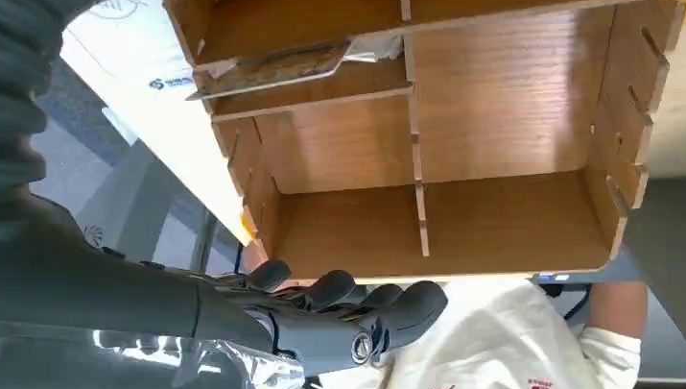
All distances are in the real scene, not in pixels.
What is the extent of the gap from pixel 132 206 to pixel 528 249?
4.105 feet

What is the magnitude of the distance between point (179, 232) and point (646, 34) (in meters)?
2.43

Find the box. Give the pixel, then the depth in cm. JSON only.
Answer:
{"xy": [489, 145], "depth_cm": 24.1}

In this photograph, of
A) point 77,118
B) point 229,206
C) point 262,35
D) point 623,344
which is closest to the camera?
point 262,35

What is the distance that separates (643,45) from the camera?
6.87 inches

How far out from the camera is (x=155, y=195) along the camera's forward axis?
1347mm

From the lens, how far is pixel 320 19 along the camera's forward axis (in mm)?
181

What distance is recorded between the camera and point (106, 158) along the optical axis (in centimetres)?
172.5

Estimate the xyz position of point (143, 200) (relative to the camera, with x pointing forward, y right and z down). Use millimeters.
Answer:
(1286, -635, 18)

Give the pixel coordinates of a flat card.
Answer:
(272, 66)

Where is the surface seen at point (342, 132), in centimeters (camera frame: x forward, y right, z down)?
(24.5, -0.1, -3.7)

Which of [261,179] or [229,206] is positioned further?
[229,206]

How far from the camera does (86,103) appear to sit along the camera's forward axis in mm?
1446

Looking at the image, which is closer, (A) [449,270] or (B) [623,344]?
(A) [449,270]

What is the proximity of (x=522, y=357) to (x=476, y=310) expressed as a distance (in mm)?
110

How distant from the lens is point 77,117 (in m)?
1.51

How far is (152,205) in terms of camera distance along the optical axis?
1329 mm

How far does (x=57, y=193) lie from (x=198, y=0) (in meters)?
2.23

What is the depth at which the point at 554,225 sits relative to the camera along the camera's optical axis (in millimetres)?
231
